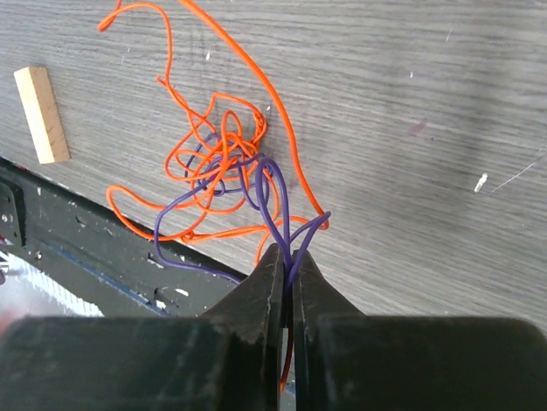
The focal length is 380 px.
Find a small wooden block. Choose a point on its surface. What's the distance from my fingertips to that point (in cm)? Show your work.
Where the fingertips would meet: at (288, 254), depth ≈ 14.9 cm
Small wooden block: at (33, 82), depth ≈ 29.4 cm
Ahead = object depth - fingertip depth = 29.4 - 14.9 = 14.5 cm
Right of the fingertips ≈ -20.4 cm
Down from the fingertips ≈ -11.8 cm
Distance = √(ahead² + right² + down²) = √(14.5² + (-20.4)² + (-11.8)²) = 27.7 cm
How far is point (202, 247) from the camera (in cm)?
26.1
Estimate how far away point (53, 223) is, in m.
0.366
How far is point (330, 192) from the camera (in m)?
0.197
